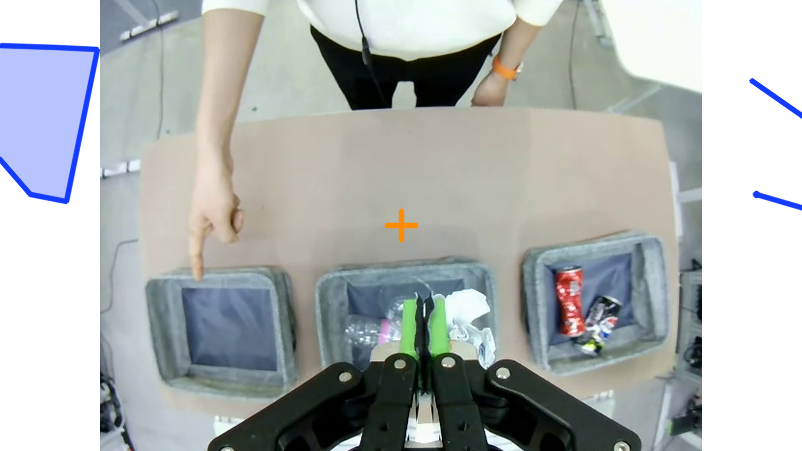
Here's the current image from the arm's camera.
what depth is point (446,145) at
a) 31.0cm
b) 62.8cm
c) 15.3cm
b) 62.8cm
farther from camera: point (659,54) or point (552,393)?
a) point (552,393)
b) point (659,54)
b) point (659,54)
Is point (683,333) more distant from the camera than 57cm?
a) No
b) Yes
b) Yes
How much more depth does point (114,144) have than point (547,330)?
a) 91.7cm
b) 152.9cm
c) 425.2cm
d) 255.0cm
a) 91.7cm
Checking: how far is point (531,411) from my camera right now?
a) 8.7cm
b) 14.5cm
a) 8.7cm
